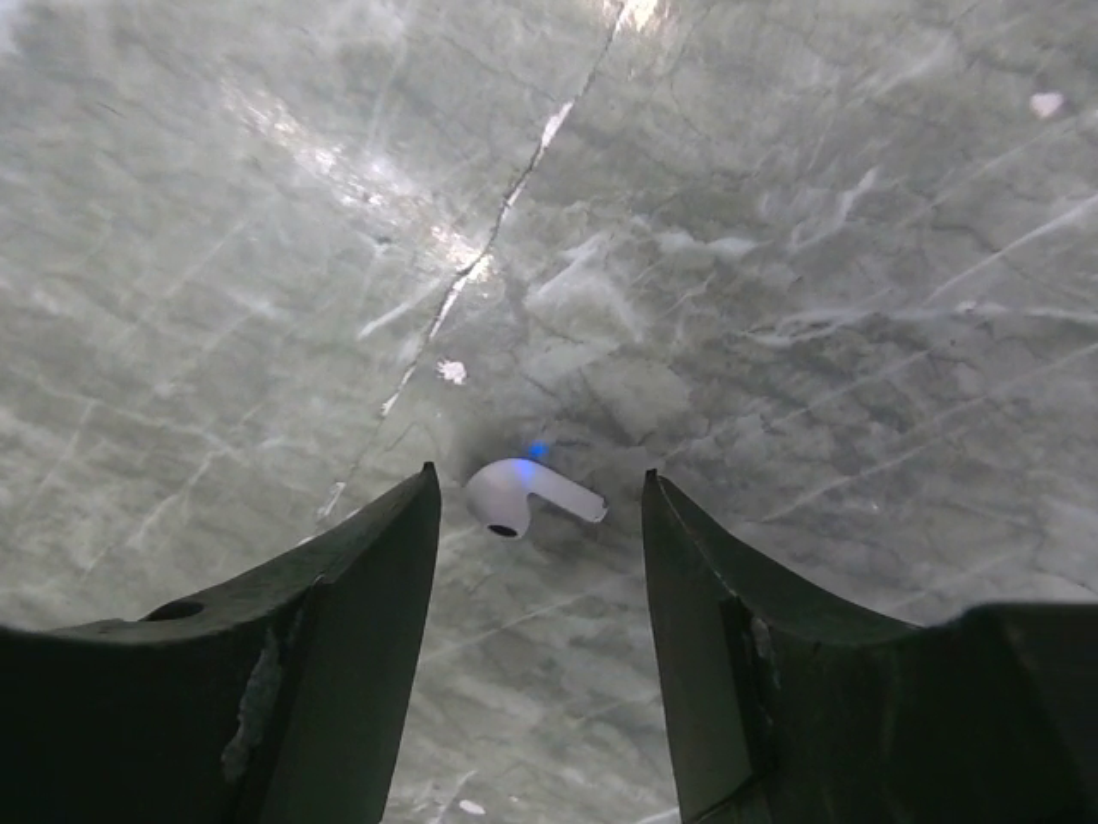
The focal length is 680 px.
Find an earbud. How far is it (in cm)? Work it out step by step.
Pixel: (501, 488)
Endpoints: (469, 506), (578, 485)
Apparent size = √((578 − 469)² + (506 − 485)²) = 111 px
True size ≈ 2.7 cm
Depth = focal length × true size ÷ apparent size = 680 × 2.7 ÷ 111 = 16.5 cm
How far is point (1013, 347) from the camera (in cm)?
12.9
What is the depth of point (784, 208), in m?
0.127
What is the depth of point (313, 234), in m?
0.146
